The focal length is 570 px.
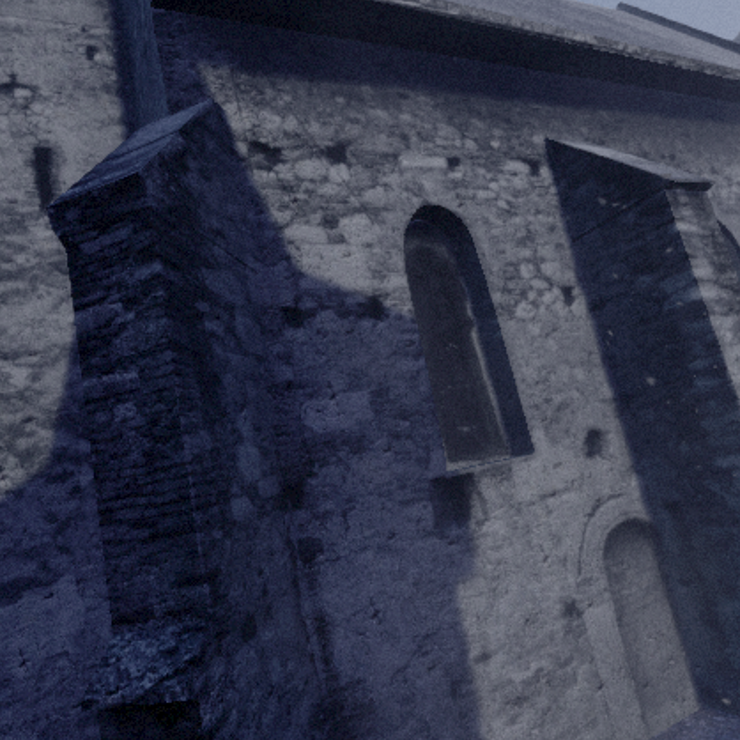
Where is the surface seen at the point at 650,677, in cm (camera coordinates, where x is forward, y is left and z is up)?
(542, -272, -298)

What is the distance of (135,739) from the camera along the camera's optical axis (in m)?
2.79

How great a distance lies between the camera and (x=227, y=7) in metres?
5.05

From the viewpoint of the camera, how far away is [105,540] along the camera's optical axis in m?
3.18

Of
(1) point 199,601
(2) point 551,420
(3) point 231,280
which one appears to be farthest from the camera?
(2) point 551,420

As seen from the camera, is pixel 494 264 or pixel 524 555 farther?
pixel 494 264

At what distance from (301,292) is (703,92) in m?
6.99

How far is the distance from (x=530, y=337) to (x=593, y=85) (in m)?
3.75

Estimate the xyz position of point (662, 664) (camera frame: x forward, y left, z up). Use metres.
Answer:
(5.52, -2.89, -2.91)

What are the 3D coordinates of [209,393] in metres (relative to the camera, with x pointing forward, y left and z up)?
(3.58, 1.01, -0.15)

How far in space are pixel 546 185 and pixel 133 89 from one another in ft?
16.4

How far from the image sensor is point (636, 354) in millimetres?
5881

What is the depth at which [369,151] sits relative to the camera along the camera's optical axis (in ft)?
18.2

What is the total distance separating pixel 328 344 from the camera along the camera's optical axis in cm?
486

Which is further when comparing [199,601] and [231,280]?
[231,280]

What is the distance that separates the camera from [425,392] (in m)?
5.15

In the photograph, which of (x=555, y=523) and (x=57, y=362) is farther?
(x=57, y=362)

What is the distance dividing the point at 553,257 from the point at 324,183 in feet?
8.72

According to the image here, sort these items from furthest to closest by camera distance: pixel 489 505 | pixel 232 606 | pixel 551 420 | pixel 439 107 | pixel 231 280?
pixel 439 107 → pixel 551 420 → pixel 489 505 → pixel 231 280 → pixel 232 606

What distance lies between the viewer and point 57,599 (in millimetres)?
5570

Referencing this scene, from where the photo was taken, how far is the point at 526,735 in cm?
474

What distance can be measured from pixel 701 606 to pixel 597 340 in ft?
9.33

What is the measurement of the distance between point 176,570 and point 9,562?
3586mm
